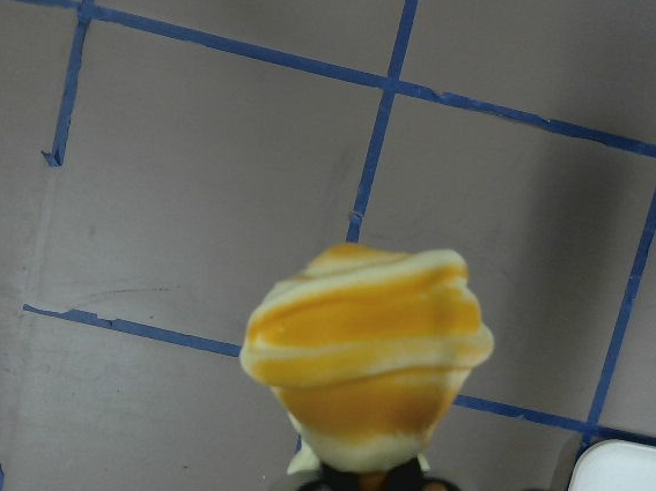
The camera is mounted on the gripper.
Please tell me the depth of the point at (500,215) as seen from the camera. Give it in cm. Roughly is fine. Close to 44 centimetres.
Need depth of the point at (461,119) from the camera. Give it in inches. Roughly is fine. 17 inches, roughly.
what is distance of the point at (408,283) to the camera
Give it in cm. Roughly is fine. Somewhere near 12 centimetres.
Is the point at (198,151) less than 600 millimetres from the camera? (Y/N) Y
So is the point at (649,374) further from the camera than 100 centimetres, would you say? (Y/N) N
